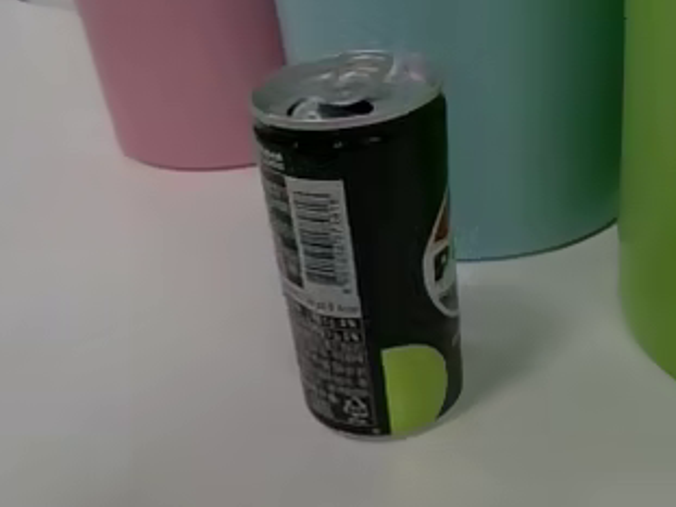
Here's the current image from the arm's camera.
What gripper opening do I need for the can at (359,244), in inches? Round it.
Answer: The can at (359,244): about 2 in.
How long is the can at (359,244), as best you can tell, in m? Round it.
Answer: 0.11 m.
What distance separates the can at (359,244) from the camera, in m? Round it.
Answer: The can at (359,244) sits about 0.22 m away.
